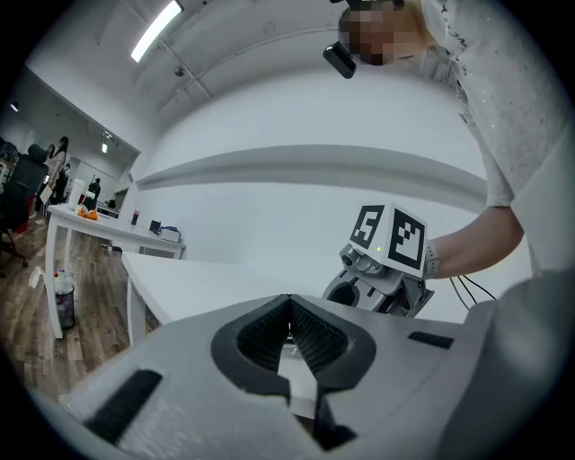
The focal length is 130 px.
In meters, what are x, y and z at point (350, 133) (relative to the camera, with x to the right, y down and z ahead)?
(0.354, -0.539, 0.636)

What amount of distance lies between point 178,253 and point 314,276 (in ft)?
3.550

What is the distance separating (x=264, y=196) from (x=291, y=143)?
373 mm

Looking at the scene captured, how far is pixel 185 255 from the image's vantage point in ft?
3.187

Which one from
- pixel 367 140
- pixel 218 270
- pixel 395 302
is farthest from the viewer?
pixel 367 140

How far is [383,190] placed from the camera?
2.193 feet

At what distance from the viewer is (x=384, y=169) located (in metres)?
0.685

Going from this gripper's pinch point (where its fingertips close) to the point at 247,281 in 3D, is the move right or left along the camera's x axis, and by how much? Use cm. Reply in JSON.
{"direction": "left", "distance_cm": 15.7}

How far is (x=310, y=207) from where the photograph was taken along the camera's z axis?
2.524ft

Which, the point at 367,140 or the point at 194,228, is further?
the point at 194,228

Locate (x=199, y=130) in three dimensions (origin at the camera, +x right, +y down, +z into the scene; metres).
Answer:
(-1.049, -1.162, 1.234)

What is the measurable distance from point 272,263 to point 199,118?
7.373 feet

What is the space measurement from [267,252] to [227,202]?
50.8cm

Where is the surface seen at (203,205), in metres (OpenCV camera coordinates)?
(-0.727, -0.198, 1.046)

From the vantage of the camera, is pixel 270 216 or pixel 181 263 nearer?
pixel 181 263

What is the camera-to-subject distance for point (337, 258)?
2.172 ft

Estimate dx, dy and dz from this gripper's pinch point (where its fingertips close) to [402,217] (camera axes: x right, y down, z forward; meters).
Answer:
(0.121, -0.065, 0.018)

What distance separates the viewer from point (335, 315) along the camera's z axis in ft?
0.235

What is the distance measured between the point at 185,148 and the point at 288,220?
152.1 centimetres

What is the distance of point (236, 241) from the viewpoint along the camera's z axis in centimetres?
85.3

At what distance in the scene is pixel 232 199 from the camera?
95.6cm

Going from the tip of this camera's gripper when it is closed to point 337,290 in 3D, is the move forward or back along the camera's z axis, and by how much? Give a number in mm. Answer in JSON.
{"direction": "forward", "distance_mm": 78}

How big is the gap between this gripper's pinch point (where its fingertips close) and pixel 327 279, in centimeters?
60.9

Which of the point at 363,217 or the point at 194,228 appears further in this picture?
the point at 194,228

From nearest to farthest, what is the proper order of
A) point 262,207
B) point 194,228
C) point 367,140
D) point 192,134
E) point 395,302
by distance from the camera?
1. point 395,302
2. point 367,140
3. point 262,207
4. point 194,228
5. point 192,134

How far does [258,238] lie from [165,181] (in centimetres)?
182.2

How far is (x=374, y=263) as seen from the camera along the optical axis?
0.465 feet
